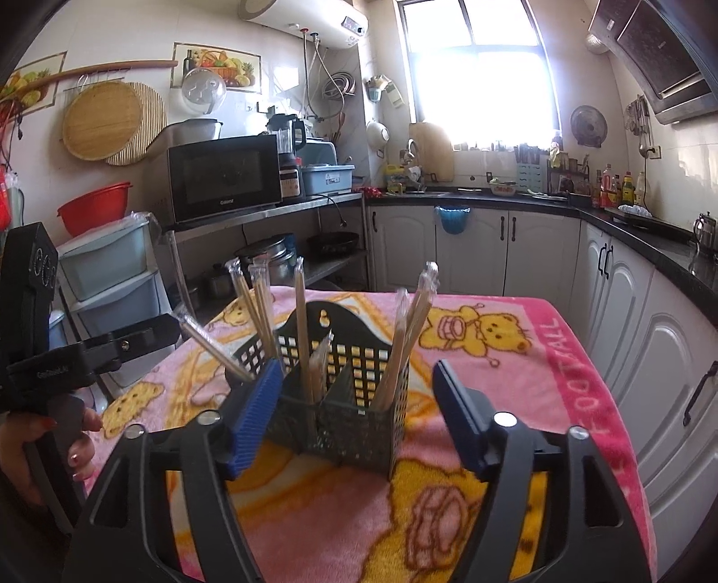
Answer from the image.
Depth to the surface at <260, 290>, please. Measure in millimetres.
Looks like 297 mm.
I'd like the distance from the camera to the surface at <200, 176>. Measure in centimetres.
About 72.6 cm.
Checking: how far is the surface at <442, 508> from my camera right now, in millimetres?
Somewhere near 195 mm.
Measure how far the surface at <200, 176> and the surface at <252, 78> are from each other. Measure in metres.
About 0.955 m.
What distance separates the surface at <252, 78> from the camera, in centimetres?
Roughly 113.3 cm from the viewpoint.
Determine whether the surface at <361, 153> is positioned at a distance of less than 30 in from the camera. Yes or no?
no
